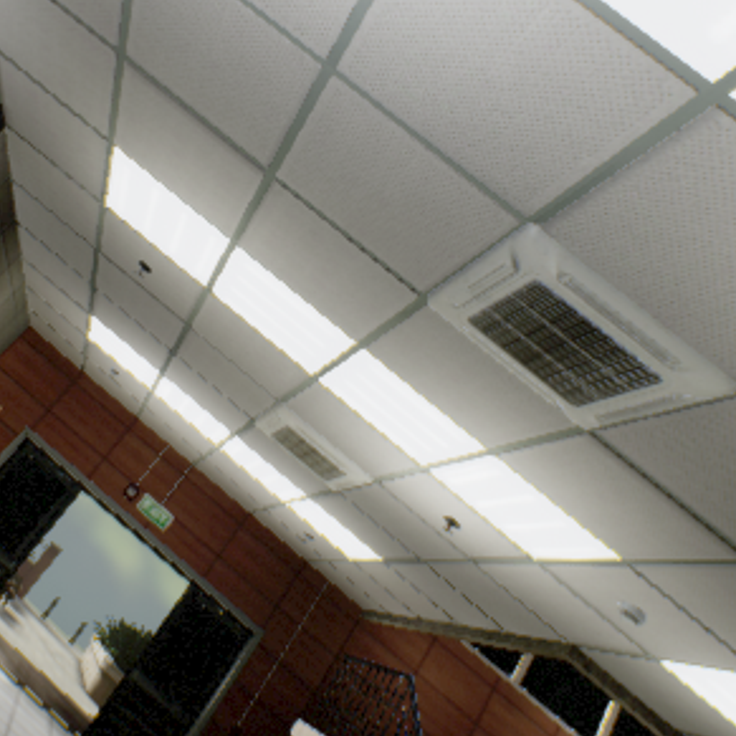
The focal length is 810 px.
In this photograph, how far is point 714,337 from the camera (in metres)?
3.20

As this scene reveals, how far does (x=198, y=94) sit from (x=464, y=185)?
145 centimetres

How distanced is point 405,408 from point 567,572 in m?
1.66

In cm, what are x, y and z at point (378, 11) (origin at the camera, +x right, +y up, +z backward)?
(4, 125, -268)

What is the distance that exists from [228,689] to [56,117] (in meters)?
8.34

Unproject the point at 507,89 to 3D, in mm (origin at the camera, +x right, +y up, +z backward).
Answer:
(468, 948, -2685)

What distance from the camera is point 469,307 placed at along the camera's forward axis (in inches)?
152

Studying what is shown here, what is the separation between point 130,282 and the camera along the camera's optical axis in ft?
22.1

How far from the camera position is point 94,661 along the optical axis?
24808 millimetres

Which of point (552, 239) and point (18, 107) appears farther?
point (18, 107)

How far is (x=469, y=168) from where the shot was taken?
3127 millimetres

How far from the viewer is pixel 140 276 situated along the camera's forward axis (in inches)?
255

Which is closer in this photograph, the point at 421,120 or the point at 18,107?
the point at 421,120

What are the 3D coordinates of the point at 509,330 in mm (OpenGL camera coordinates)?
(624, 206, -3829)

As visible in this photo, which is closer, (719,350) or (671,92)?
(671,92)

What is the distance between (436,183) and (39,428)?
355 inches

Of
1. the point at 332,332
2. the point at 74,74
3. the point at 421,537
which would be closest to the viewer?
the point at 74,74

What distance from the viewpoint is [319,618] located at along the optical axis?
1170cm

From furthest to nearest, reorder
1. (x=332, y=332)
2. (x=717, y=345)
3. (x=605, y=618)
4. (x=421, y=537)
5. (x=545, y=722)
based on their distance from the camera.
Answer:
(x=545, y=722), (x=421, y=537), (x=605, y=618), (x=332, y=332), (x=717, y=345)

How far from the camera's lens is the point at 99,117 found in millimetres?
4561

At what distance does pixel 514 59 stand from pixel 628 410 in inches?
72.5

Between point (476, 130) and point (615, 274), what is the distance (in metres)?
0.77

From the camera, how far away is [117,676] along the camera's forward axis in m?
22.0
